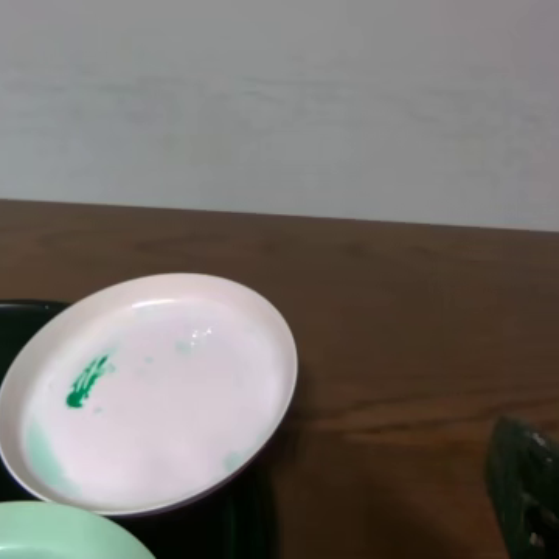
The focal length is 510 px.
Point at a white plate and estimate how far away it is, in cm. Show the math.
Location: (146, 392)
Edge pixels: (11, 473), (283, 317)
Size in the image = √((283 − 11)² + (473 − 317)²) = 314 px
Real size ≈ 18.0 cm
Depth = focal length × real size ÷ size in the image = 510 × 18.0 ÷ 314 = 29.2 cm
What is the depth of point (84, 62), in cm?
54.7
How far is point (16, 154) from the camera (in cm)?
60.8
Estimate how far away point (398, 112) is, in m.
0.535
